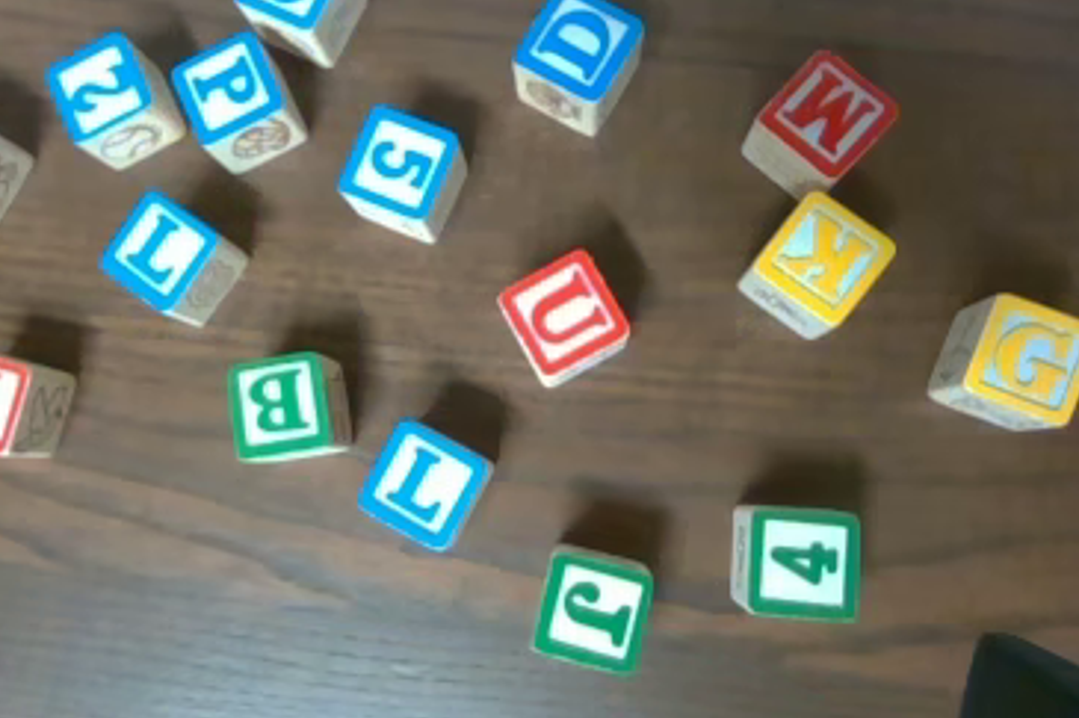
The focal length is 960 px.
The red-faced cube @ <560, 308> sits 288 mm from the camera.
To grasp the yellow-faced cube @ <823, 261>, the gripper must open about 30 mm.
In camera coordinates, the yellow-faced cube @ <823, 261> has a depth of 279 mm.
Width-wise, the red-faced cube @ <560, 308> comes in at 30 mm.
